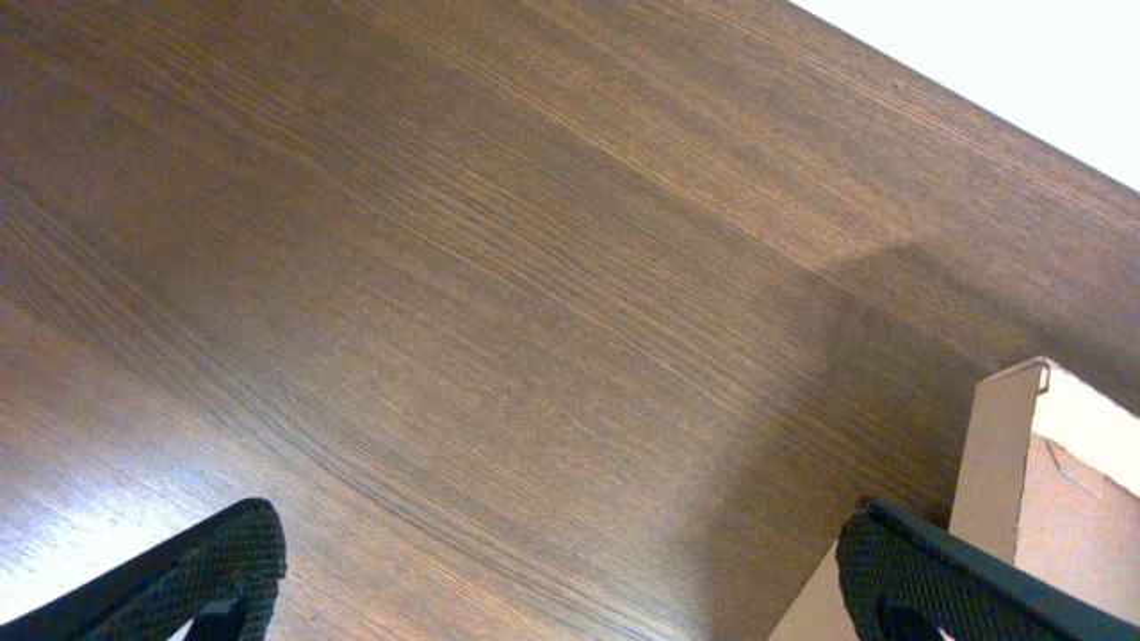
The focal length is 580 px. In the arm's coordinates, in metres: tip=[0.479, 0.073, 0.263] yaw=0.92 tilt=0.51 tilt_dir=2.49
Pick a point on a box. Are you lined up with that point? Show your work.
Box: pixel (1046, 504)
Where the gripper would land: (570, 396)
Gap right in the picture: about 0.254 m
Gap up in the picture: about -0.052 m
Picture right, in the arm's axes = (cos(yaw), sin(yaw)) = (cos(0.92), sin(0.92)) = (0.606, 0.796)
Picture up, in the arm's axes = (-sin(yaw), cos(yaw)) = (-0.796, 0.606)
Move = gap right * picture right + gap up * picture up = 0.254 * (0.606, 0.796) + (-0.052) * (-0.796, 0.606) = (0.195, 0.171) m
Target = tip + move = (0.479, 0.073) + (0.195, 0.171) = (0.674, 0.244) m
Distance to move = sqrt(0.195^2 + 0.171^2) = 0.259 m
Lined up (within 0.02 m)? 0.259 >= 0.02, so no
